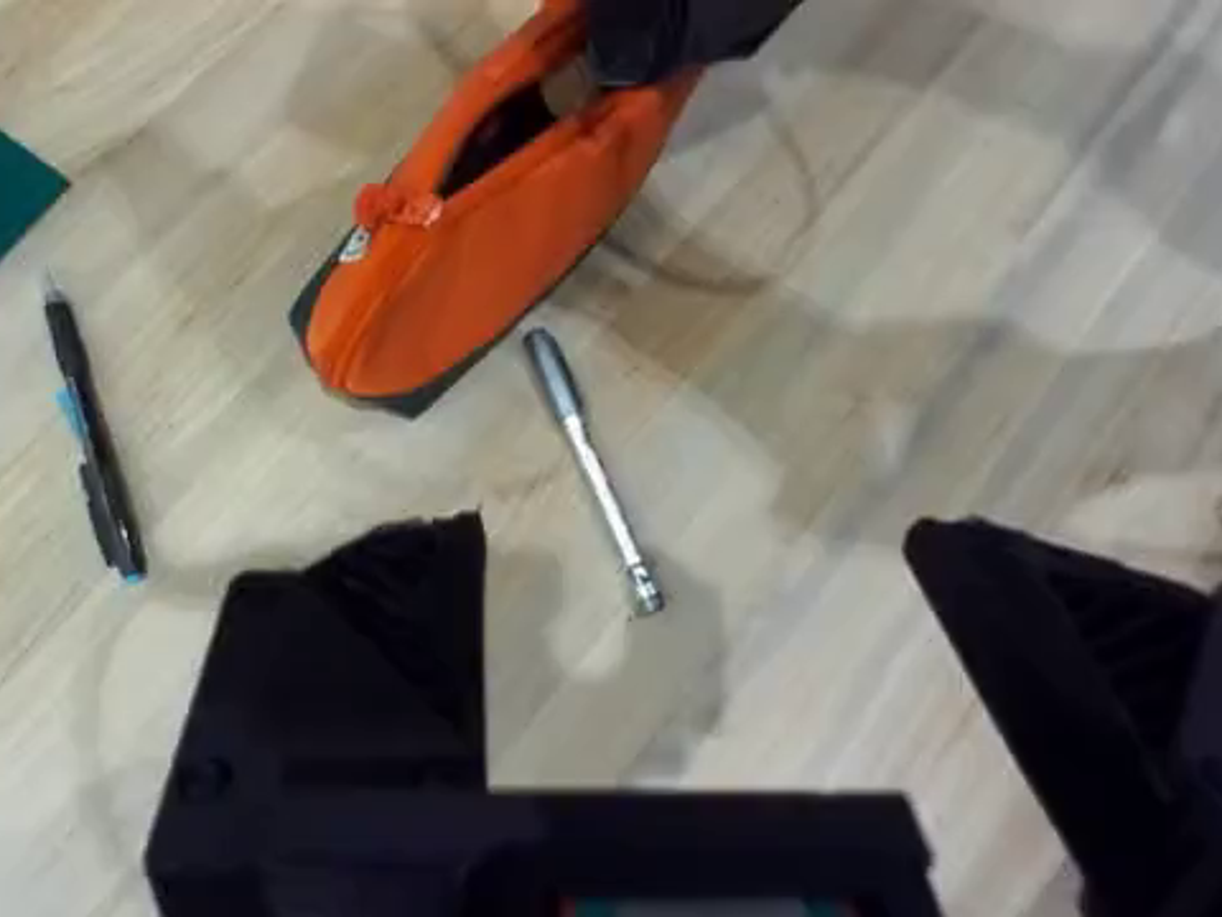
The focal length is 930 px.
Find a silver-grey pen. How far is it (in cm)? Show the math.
Pixel: (553, 378)
Edges: (535, 332), (655, 613)
Apparent size = √((655 − 535)² + (613 − 332)²) = 306 px
True size ≈ 14.1 cm
Depth = focal length × true size ÷ apparent size = 930 × 14.1 ÷ 306 = 42.9 cm
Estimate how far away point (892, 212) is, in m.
0.481
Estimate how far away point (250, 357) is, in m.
0.426
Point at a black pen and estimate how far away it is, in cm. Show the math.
Pixel: (77, 398)
Edges: (45, 287), (132, 583)
Apparent size = √((132 − 45)² + (583 − 287)²) = 309 px
True size ≈ 13.9 cm
Depth = focal length × true size ÷ apparent size = 930 × 13.9 ÷ 309 = 41.8 cm
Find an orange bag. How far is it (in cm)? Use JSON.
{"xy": [512, 182], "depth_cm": 35.9}
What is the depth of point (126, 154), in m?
0.436
